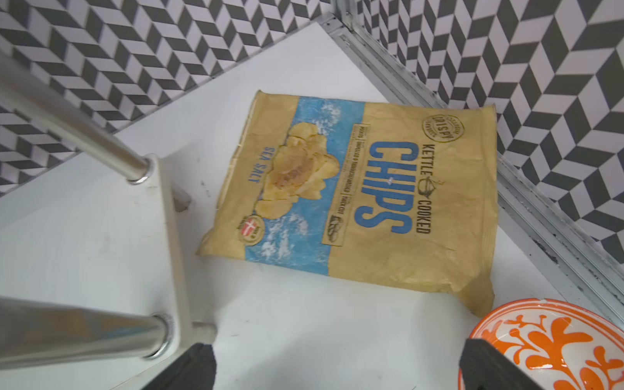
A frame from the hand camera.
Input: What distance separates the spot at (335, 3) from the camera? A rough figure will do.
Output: 0.45 m
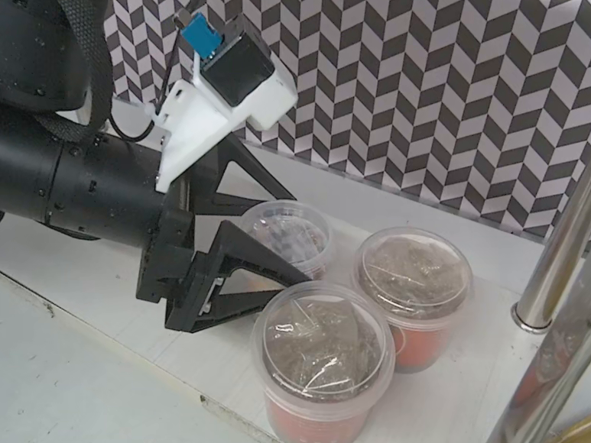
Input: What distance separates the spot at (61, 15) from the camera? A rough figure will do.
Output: 0.24 m
